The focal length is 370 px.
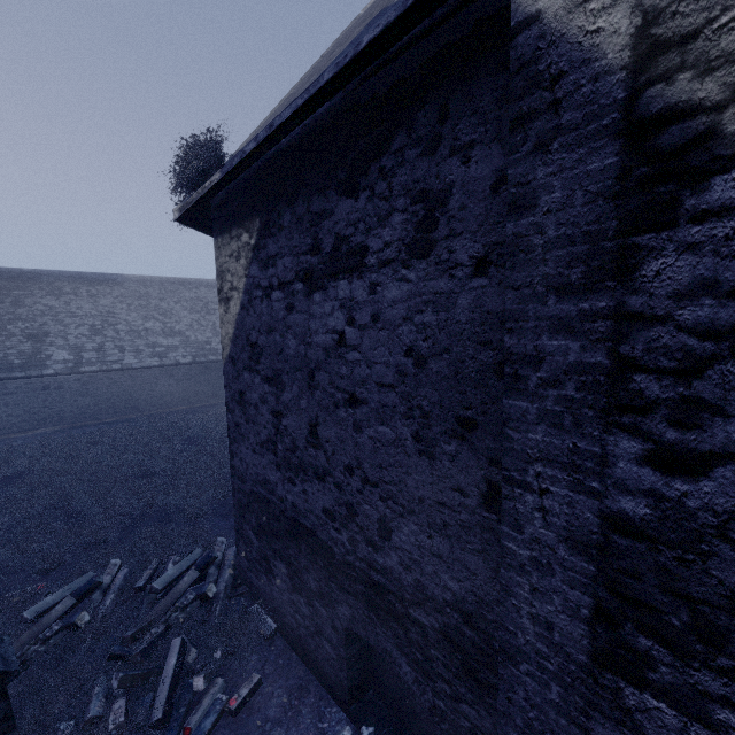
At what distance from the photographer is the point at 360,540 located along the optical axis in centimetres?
412

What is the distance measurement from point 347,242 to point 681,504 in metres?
3.23

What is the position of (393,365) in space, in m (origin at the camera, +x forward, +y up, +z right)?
(3.39, 0.02, 0.24)

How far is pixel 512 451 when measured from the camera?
183cm

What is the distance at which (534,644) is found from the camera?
1.84m

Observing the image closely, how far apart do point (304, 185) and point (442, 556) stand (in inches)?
161

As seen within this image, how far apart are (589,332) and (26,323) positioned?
28.4 meters

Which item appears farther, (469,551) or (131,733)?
(131,733)

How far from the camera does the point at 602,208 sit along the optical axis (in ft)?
4.73

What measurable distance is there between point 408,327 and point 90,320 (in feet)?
87.5

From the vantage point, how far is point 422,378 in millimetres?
3150

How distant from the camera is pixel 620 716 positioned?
157 centimetres

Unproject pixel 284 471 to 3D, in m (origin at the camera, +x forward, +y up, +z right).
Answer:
(5.30, -1.50, -1.20)

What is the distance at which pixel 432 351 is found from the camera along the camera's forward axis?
119 inches

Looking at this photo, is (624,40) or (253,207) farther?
(253,207)

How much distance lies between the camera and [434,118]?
2760 millimetres

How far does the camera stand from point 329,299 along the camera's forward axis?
159 inches

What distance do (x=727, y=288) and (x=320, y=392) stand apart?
3630 mm

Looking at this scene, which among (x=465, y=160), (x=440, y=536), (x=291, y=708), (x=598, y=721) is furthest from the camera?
(x=291, y=708)

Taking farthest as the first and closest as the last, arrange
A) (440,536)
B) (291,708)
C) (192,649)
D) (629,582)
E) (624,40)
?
(192,649) > (291,708) > (440,536) > (629,582) > (624,40)

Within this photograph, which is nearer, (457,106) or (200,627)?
(457,106)

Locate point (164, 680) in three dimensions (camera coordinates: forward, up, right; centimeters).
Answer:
(504, -429, -278)

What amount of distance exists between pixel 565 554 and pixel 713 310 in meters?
1.17
